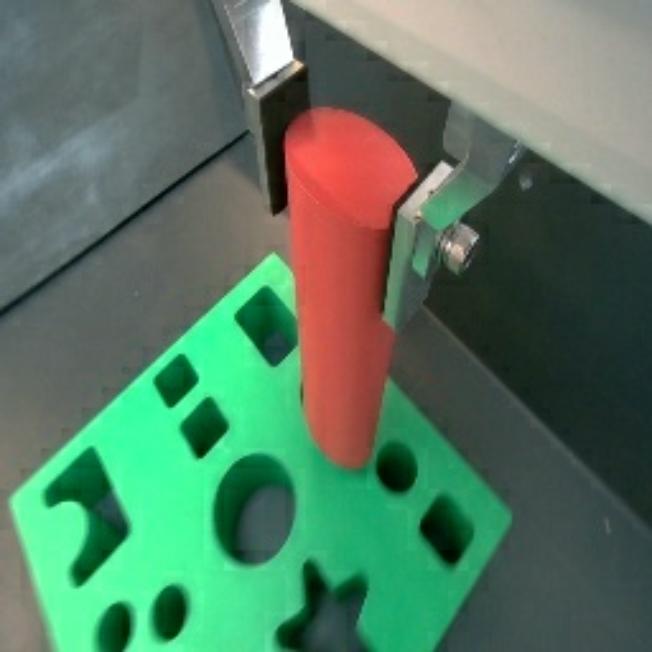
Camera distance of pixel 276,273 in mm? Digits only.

332

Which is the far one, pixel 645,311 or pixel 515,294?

pixel 515,294

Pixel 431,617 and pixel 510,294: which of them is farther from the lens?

pixel 510,294

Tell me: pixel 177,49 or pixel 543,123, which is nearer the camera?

pixel 543,123

